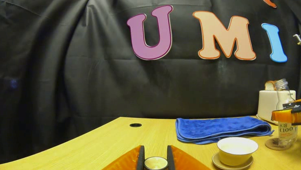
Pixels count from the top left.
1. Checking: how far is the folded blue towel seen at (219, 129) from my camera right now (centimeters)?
36.0 cm
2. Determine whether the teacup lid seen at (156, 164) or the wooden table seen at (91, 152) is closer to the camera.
the teacup lid
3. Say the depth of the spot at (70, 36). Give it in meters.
0.562 m
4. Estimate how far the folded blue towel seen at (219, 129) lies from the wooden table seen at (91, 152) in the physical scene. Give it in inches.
15.2 in
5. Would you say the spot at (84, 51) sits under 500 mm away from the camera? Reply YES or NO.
NO
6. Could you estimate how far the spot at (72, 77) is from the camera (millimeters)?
576 mm
